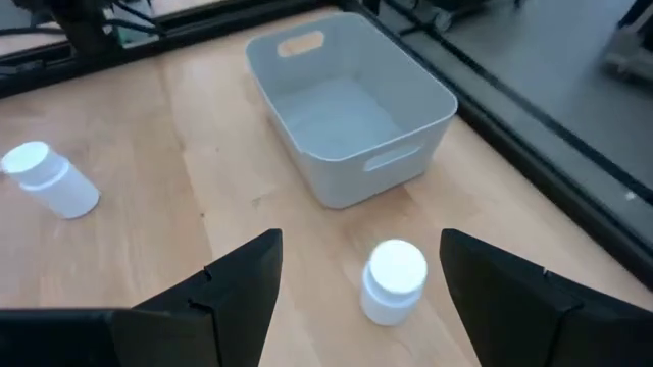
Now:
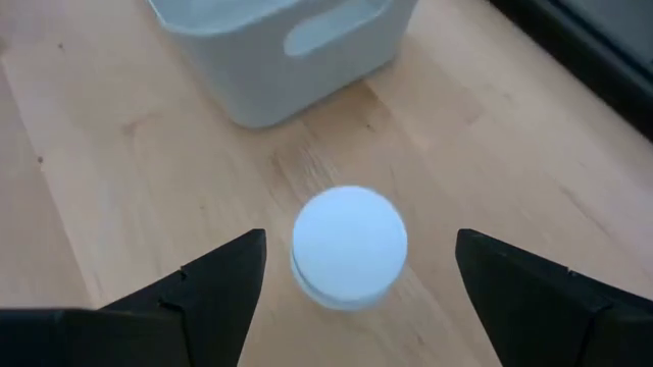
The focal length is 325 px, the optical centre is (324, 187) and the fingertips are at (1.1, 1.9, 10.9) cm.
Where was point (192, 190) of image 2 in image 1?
[293, 242]
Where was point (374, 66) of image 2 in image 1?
[411, 177]
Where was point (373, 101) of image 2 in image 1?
[408, 198]
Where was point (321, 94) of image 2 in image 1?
[377, 191]
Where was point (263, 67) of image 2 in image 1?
[350, 176]
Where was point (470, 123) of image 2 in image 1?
[472, 216]
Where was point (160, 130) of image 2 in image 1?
[275, 204]
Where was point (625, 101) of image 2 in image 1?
[575, 212]
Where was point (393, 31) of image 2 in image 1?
[424, 157]
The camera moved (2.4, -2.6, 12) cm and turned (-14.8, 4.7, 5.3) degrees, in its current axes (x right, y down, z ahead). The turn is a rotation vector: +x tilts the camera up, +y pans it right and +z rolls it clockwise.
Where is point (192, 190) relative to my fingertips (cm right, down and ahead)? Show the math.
Same point in image 1: (293, 242)
Lens distortion: small
Corrected for the turn = (293, 242) rotated by (14.8, -4.7, -5.3) degrees = (268, 162)
Disparity in x = 268 − 192 = 76 px
Pixels from centre = 268 − 324 = -56 px
Depth = (focal length × move right − pixels from centre × move ahead) ÷ disparity = (325 × 2.4 − (-56) × 12) ÷ 76 = (780 − (-672)) ÷ 76 = 1452 ÷ 76 = 19.1 cm
Right of the camera = (x − centre x) × depth ÷ focal length = (192 − 324) × 19.1 ÷ 325 = -7.8 cm
Down from the camera = (y − centre y) × depth ÷ focal length = (190 − 187) × 19.1 ÷ 325 = 0.2 cm
From the fingertips = (right, down, depth) − fingertips = (-7.8, 0.2, 19.1) − (1.1, 1.9, 10.9) = (-8.9, -1.7, 8.2) cm
Would the fingertips close on that exact spot? no
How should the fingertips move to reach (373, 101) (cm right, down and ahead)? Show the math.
Same point in image 1: (408, 198)
Lens distortion: small
Corrected for the turn = (408, 198) rotated by (14.8, -4.7, -5.3) degrees = (379, 107)
Disparity in x = 379 − 373 = 6 px, too small to triangulate
Depth ≈ 21.0 cm
Right of the camera = (x − centre x) × depth ÷ focal length = (373 − 324) × 21.0 ÷ 325 = 3.2 cm
Down from the camera = (y − centre y) × depth ÷ focal length = (101 − 187) × 21.0 ÷ 325 = -5.6 cm
From the fingertips = (right, down, depth) − fingertips = (3.2, -5.6, 21.0) − (1.1, 1.9, 10.9) = (2.1, -7.5, 10.1) cm
Would the fingertips close on that exact spot? no
